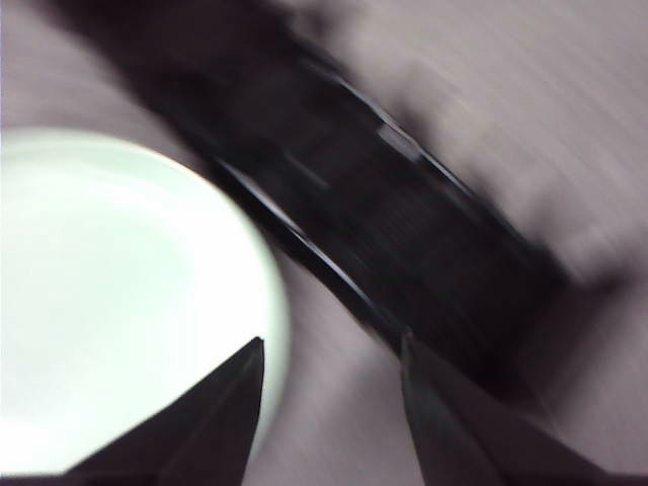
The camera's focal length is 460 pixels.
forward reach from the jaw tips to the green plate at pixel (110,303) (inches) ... 4.2
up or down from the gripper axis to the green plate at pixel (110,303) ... down
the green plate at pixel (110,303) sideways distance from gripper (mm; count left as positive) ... 115
